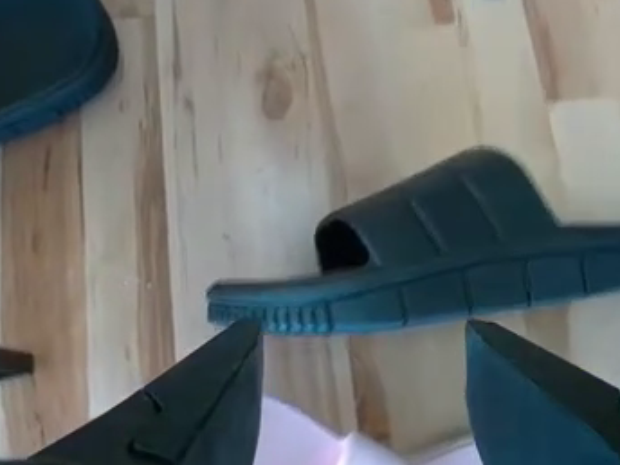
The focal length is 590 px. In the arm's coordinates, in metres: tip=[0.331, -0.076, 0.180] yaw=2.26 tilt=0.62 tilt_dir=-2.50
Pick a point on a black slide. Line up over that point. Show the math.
Black slide: pixel (449, 249)
Where the gripper would land: (330, 387)
Error right in the picture ≈ 0.040 m
Error up in the picture ≈ 0.045 m
Picture right, in the arm's axes = (cos(yaw), sin(yaw)) = (cos(2.26), sin(2.26)) = (-0.636, 0.772)
Picture up, in the arm's axes = (-sin(yaw), cos(yaw)) = (-0.772, -0.636)
Move = error right · picture right + error up · picture up = 0.040 · (-0.636, 0.772) + 0.045 · (-0.772, -0.636) = (-0.060, 0.002) m
New position = tip + move = (0.331, -0.076) + (-0.060, 0.002) = (0.271, -0.074) m
Distance to move = √((-0.060)² + 0.002²) = 0.060 m
Lined up before moving (within 0.02 m)? 0.060 ≥ 0.02, so no
